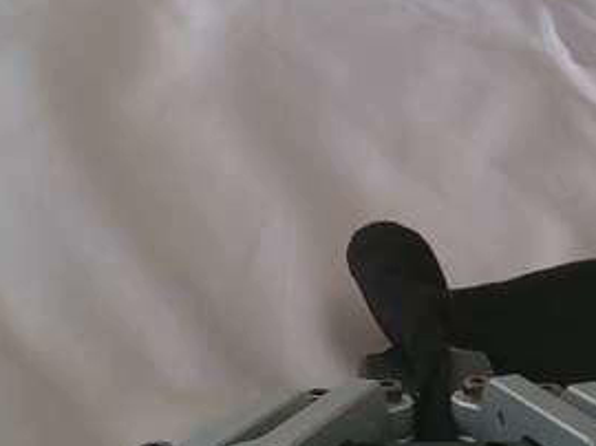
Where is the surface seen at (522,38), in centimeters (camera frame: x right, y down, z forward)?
(13.3, -10.9, 50.2)

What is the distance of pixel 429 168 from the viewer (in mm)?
337

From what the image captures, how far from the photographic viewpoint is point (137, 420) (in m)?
0.20

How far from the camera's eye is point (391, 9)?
0.47m

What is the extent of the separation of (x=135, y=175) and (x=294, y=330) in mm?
72

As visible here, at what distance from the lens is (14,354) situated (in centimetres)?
20.4

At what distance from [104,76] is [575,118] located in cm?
22.6

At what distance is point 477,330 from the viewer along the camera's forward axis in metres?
0.26

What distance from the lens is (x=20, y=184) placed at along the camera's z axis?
25.1 cm

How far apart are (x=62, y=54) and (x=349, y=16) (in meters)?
0.18

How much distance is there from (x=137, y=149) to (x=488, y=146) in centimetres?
15.3

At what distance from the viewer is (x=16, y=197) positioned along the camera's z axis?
0.25 meters

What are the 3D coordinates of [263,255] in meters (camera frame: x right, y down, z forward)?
(-0.010, 0.009, 0.266)

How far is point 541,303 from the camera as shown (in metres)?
0.27

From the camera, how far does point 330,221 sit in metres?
0.29

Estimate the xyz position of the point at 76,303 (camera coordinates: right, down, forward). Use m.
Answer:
(-0.055, 0.020, 0.224)
